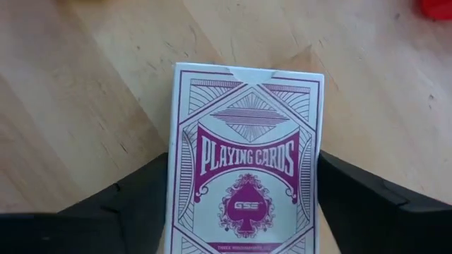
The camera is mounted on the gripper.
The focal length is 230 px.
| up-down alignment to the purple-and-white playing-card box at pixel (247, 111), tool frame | up 3.0 cm |
